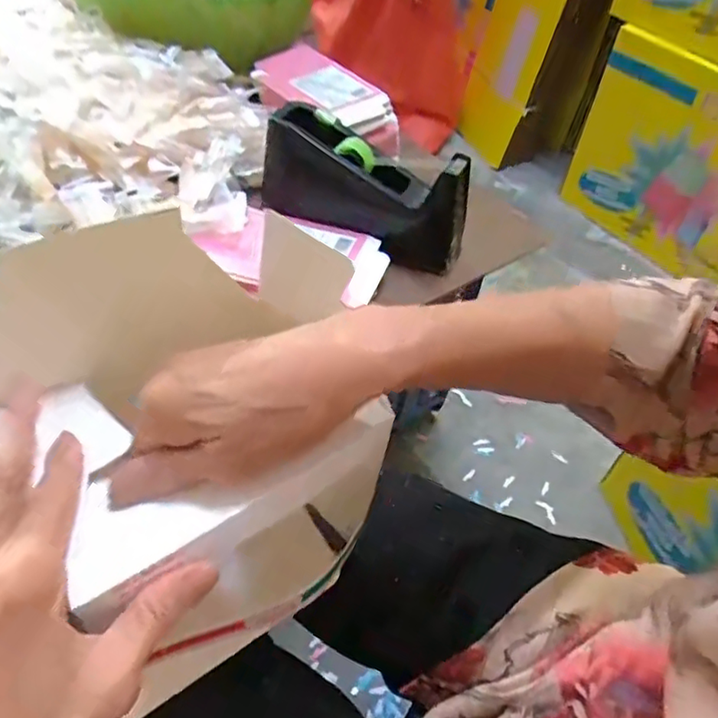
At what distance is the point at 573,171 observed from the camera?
1.276 metres

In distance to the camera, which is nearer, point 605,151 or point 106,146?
point 106,146

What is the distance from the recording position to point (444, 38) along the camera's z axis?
1.208 metres

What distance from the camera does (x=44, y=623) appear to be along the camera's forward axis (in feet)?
0.718

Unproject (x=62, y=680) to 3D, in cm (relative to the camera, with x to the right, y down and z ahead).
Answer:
(-10.6, 11.5, 21.8)

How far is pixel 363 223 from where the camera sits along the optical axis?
60.8cm

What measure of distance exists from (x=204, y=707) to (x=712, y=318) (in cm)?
53.2

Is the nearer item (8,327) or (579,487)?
(8,327)

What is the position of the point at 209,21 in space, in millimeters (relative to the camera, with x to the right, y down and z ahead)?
(-166, -375, 675)

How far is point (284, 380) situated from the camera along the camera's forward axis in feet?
0.830

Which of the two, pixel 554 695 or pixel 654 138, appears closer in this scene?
pixel 554 695

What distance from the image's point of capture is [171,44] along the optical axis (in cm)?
68.6

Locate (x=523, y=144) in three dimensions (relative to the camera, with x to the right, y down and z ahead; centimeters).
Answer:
(40.6, -53.1, 150.5)

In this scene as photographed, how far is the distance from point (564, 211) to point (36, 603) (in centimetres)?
154.4

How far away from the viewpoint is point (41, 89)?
591 mm

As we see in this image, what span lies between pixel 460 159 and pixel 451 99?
3.183ft

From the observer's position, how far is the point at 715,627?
0.885ft

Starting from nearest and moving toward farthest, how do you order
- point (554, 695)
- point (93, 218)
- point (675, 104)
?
point (554, 695), point (93, 218), point (675, 104)

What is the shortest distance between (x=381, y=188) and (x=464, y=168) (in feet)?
0.251

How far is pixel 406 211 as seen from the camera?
573mm

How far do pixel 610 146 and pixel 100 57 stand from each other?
97.3 centimetres

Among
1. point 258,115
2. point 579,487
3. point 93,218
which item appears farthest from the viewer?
point 579,487

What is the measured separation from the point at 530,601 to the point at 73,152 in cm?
57.2
